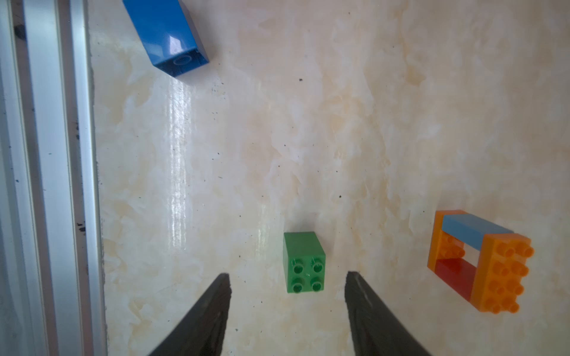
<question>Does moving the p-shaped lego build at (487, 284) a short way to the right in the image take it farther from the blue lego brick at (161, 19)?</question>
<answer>yes</answer>
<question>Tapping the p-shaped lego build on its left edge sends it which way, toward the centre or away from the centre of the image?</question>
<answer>away from the centre</answer>
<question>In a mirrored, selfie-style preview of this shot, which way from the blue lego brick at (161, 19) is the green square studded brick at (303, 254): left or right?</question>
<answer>left</answer>
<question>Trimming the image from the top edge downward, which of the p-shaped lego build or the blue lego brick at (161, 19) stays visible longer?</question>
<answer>the p-shaped lego build</answer>
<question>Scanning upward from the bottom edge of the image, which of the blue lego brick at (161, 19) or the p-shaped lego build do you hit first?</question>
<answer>the p-shaped lego build</answer>
